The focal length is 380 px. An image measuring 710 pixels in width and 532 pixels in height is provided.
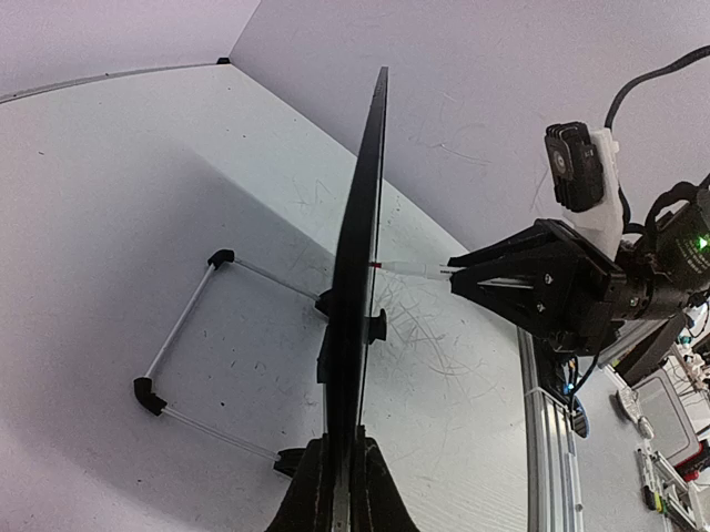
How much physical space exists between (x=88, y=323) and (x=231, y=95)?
462 mm

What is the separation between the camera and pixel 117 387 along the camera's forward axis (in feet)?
0.643

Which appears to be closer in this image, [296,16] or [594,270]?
[594,270]

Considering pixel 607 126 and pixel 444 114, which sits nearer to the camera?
pixel 607 126

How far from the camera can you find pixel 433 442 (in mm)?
313

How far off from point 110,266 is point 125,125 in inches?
8.05

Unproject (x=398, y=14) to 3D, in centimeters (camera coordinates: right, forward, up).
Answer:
(9.3, 56.0, 42.6)

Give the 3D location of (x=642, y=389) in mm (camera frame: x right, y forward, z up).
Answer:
(1266, 1195, -555)

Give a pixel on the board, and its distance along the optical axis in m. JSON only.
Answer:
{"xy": [361, 278], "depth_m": 0.065}

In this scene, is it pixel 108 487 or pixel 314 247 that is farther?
pixel 314 247

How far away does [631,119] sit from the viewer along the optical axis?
0.507 m

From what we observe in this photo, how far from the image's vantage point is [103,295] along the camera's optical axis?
23.0 cm

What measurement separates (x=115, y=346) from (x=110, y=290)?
4.5 centimetres

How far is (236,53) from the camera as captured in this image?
0.667 m

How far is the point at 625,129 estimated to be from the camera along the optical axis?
0.518 metres

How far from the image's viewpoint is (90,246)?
24.6 cm

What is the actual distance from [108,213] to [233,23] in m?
0.517

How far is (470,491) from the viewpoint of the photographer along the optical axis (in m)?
0.294
